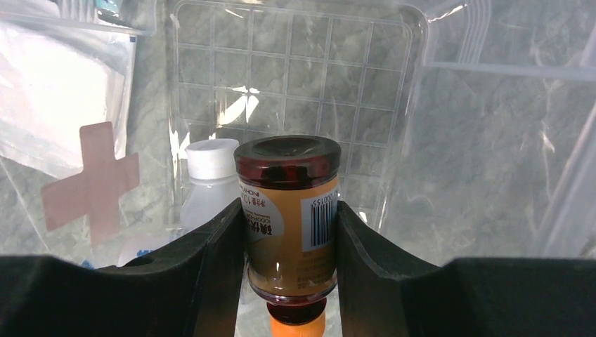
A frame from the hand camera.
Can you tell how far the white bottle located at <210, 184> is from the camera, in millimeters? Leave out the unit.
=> 159
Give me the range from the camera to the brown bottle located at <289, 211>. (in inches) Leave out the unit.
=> 4
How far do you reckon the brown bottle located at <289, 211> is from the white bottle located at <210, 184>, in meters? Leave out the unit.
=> 0.07
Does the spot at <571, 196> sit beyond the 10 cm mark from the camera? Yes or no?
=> Yes
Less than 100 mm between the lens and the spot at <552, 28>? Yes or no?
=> No
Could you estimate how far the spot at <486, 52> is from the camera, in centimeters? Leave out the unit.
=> 16
